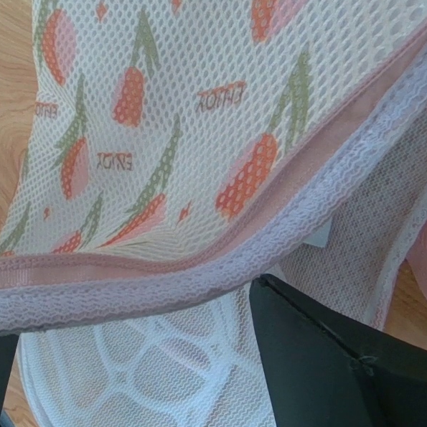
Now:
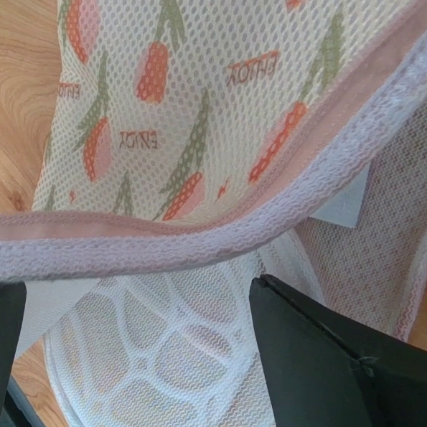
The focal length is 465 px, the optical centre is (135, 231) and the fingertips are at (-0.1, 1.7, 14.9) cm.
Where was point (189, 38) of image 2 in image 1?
[163, 65]
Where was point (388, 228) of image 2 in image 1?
[356, 247]
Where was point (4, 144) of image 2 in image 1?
out of view
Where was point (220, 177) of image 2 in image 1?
[182, 200]
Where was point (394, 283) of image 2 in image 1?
[362, 298]
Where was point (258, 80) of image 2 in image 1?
[225, 108]
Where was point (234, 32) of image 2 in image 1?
[203, 61]
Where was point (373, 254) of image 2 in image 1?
[343, 271]
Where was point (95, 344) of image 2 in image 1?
[73, 358]
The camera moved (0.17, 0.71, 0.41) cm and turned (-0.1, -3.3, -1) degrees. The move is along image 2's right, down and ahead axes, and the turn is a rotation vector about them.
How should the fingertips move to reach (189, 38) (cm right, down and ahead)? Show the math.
In image 1: (163, 65)
Lens distortion: small
With the camera's turn undone = (163, 65) rotated by (0.1, 3.3, 1) degrees = (193, 64)
Disparity in y = 64 − 38 = 26 px
Pixels from centre = 64 − 231 = -167 px
Depth = (focal length × move down − pixels from centre × move ahead) ÷ disparity = (465 × 0.71 − (-167) × 0.41) ÷ 26 = (330.15 − (-68.47)) ÷ 26 = 398.62 ÷ 26 = 15.3 cm
Right of the camera = (x − centre x) × depth ÷ focal length = (189 − 135) × 15.3 ÷ 465 = 1.8 cm
Down from the camera = (y − centre y) × depth ÷ focal length = (38 − 231) × 15.3 ÷ 465 = -6.4 cm
From the fingertips = (right, down, depth) − fingertips = (1.8, -6.4, 15.3) − (-0.1, 1.7, 14.9) = (1.9, -8.1, 0.4) cm
Would the fingertips close on that exact spot? no
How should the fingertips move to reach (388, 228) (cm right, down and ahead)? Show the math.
In image 1: (356, 247)
Lens distortion: small
With the camera's turn undone = (356, 247) rotated by (0.1, 3.3, 1) degrees = (389, 251)
Disparity in y = 251 − 228 = 23 px
Pixels from centre = 251 − 231 = 20 px
Depth = (focal length × move down − pixels from centre × move ahead) ÷ disparity = (465 × 0.71 − 20 × 0.41) ÷ 23 = (330.15 − 8.2) ÷ 23 = 321.95 ÷ 23 = 14.0 cm
Right of the camera = (x − centre x) × depth ÷ focal length = (388 − 135) × 14.0 ÷ 465 = 7.6 cm
Down from the camera = (y − centre y) × depth ÷ focal length = (228 − 231) × 14.0 ÷ 465 = -0.1 cm
From the fingertips = (right, down, depth) − fingertips = (7.6, -0.1, 14.0) − (-0.1, 1.7, 14.9) = (7.7, -1.8, -0.9) cm
Would the fingertips close on that exact spot? no
